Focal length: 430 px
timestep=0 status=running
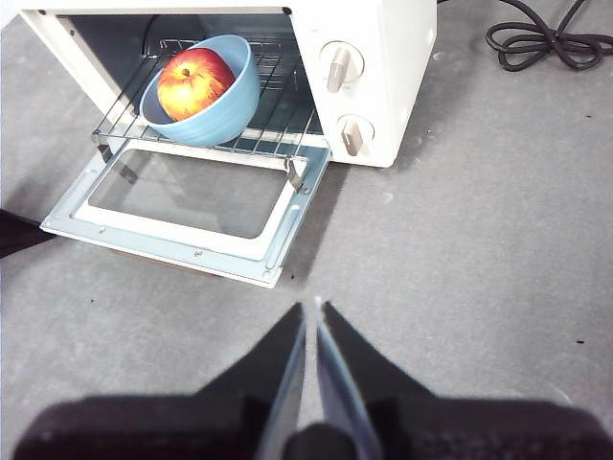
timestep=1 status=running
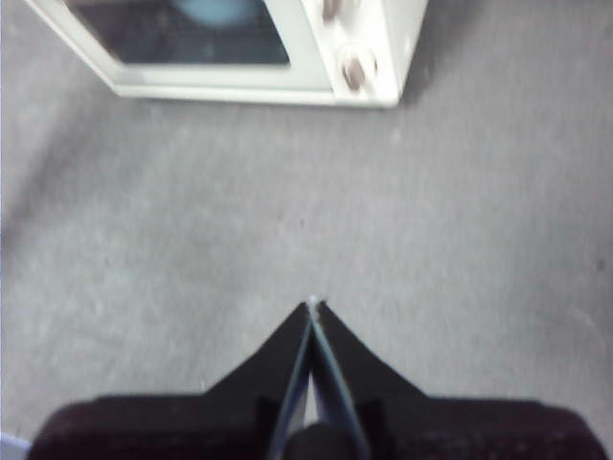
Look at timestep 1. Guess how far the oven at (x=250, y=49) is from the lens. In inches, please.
16.5
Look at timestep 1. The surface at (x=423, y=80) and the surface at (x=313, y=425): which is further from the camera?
surface at (x=423, y=80)
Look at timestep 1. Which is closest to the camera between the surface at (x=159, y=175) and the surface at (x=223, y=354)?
surface at (x=223, y=354)
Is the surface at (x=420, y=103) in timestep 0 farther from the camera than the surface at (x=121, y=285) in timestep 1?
yes
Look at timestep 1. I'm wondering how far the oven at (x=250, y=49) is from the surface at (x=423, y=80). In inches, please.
7.2
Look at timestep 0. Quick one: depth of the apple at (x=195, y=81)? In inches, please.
15.1
